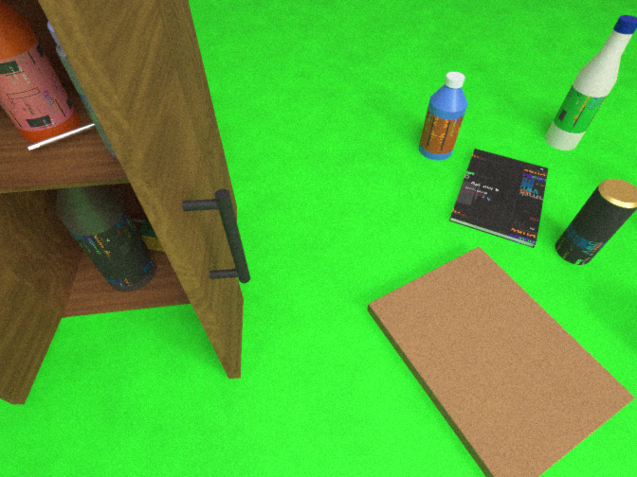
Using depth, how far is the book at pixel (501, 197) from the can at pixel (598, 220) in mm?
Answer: 169 mm.
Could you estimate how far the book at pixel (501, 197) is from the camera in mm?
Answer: 679 mm.
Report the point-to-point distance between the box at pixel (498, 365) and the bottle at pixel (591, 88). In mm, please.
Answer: 518 mm.
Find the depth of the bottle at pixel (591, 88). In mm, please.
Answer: 676 mm.
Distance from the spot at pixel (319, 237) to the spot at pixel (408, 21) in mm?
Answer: 837 mm.
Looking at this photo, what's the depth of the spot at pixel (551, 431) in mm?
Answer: 437 mm.
